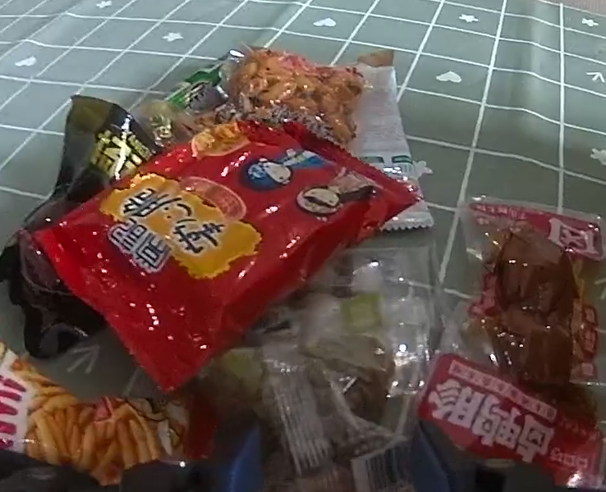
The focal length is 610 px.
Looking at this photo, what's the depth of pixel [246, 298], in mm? roughly 184 millimeters
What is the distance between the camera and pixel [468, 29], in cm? roughly 41.0 centimeters
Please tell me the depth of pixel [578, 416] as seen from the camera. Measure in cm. roughly 19.0 centimeters
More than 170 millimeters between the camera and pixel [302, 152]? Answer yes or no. yes
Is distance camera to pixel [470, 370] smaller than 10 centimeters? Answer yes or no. no
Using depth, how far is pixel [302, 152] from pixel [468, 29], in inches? roughly 9.5 inches
